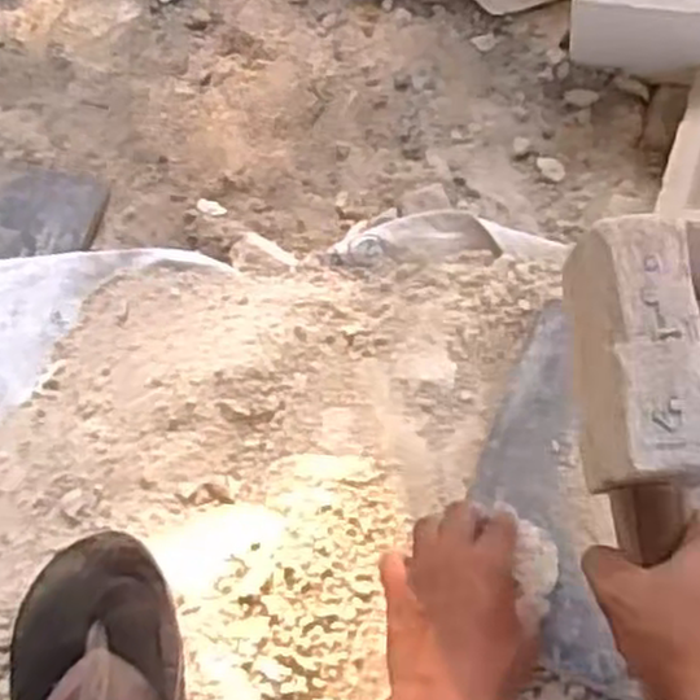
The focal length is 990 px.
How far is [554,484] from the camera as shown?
66.7 centimetres

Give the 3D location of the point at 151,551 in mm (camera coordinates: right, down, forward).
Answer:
(-130, 130, 646)

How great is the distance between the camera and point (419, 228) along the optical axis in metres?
0.794

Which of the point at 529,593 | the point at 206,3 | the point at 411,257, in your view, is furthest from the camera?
the point at 206,3

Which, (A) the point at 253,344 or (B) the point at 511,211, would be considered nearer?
(A) the point at 253,344

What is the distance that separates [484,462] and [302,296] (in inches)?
7.76

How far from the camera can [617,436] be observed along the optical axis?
0.510 m

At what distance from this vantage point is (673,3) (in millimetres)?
797

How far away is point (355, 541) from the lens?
2.128 ft

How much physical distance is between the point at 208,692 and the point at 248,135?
0.485m

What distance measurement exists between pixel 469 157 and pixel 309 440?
310 mm

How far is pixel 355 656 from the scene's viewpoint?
632 mm

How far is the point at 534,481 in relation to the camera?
669 mm

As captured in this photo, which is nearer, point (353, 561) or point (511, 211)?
point (353, 561)

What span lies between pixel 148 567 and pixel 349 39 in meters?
0.539

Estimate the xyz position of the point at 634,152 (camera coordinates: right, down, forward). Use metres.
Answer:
(0.245, -0.171, 0.850)

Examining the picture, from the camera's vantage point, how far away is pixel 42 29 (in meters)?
0.952

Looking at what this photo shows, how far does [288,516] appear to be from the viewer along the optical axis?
65.9 centimetres

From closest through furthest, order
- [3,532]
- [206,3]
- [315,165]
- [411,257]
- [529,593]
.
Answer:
[529,593] → [3,532] → [411,257] → [315,165] → [206,3]

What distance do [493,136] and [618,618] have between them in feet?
1.604

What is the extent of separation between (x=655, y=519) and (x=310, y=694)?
247 millimetres

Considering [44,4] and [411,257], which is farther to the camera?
[44,4]

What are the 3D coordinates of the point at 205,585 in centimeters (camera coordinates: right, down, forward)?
(-9.2, 14.8, 63.6)
